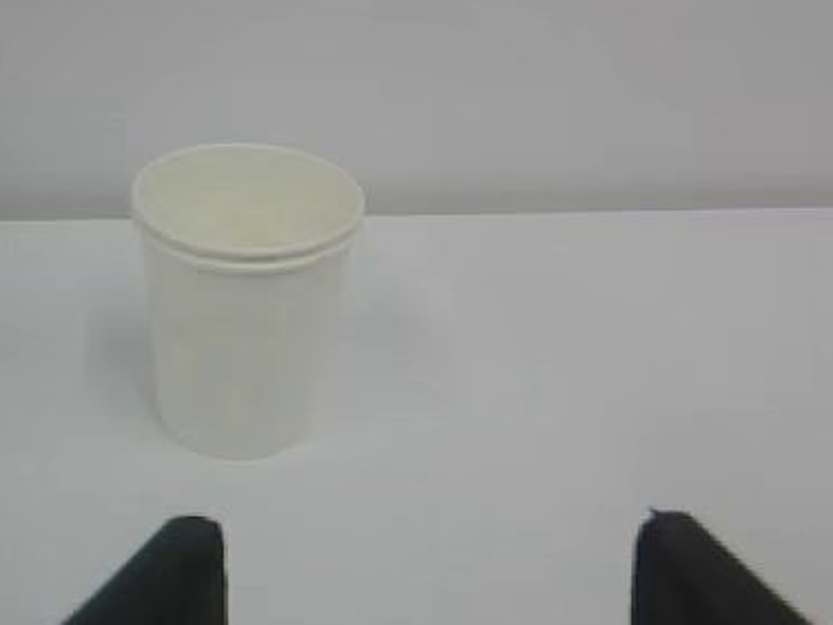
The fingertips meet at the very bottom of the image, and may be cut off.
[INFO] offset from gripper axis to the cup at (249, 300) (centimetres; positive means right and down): (-5.0, 3.8)
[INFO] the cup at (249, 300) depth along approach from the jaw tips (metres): 0.195
